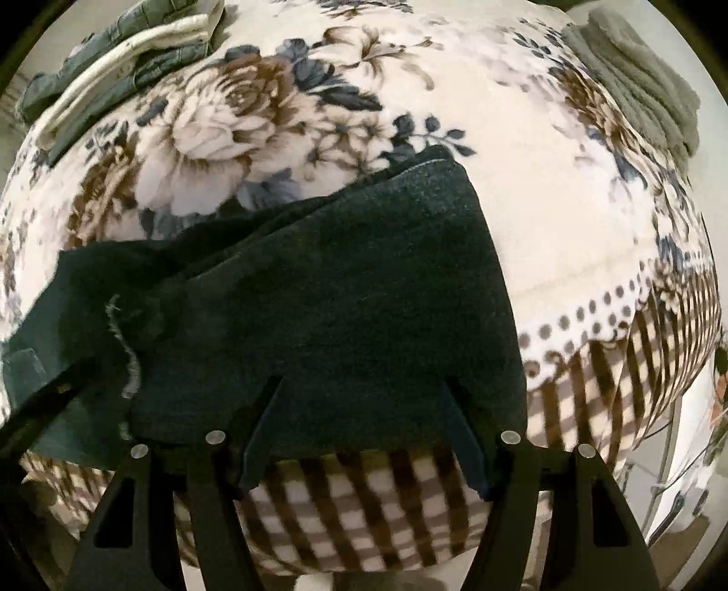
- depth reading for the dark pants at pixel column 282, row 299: 17 cm
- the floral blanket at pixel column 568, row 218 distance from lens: 17 cm
